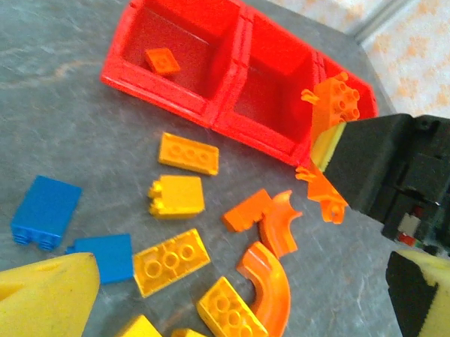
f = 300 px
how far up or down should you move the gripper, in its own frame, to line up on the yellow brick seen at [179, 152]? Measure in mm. Shift 59 millimeters down.
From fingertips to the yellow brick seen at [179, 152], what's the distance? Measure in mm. My estimate: 229 millimeters.
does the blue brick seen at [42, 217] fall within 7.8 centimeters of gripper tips No
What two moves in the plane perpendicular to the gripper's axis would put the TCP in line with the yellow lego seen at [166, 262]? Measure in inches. You'd move 2.4 inches to the left and 4.4 inches down.
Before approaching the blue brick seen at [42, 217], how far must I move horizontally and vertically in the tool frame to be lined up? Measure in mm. The sideways and vertical offset from the gripper's axis to the blue brick seen at [42, 217] is 136 millimeters to the left and 53 millimeters down.
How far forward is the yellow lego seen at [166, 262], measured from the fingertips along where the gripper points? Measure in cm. About 11.2 centimeters along the axis.
